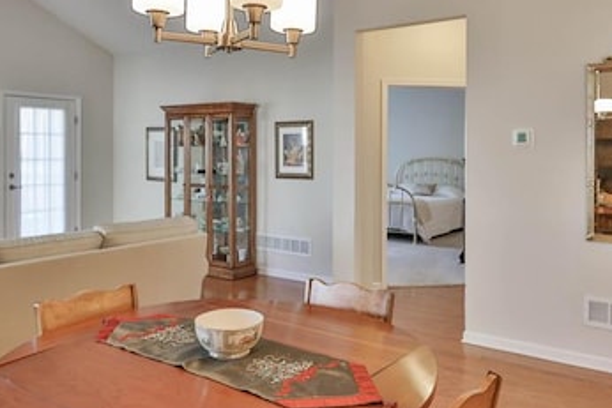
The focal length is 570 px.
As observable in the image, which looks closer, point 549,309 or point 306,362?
point 306,362

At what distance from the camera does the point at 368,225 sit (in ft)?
16.3

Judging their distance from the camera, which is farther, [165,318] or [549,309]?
[549,309]

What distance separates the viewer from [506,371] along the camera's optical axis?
3.41 metres

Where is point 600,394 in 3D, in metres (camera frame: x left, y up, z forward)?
(-1.56, -1.00, 3.08)

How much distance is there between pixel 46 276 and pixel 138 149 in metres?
4.51

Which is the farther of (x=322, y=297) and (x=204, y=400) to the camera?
(x=322, y=297)

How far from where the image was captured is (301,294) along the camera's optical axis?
17.6 ft

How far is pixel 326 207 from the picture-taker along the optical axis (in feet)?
18.8

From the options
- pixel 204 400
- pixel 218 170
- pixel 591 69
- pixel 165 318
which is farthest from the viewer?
pixel 218 170

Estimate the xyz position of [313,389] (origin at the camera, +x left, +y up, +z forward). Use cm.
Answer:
(-2, -45, 145)

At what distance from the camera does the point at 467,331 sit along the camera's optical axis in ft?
12.9

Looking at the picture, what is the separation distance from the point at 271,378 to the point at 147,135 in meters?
6.21

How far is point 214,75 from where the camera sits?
6.44 m

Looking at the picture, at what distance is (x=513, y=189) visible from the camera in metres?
3.65

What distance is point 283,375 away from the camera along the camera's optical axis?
1.53 m

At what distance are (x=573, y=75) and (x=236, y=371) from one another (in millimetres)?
2823

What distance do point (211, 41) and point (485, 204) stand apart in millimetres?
2379

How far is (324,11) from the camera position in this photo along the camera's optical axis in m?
5.10

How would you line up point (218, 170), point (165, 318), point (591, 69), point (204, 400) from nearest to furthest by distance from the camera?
point (204, 400) < point (165, 318) < point (591, 69) < point (218, 170)

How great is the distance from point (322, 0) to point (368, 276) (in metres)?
2.50

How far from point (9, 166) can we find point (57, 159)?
617mm

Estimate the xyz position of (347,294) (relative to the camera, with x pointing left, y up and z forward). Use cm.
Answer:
(-16, -34, 221)
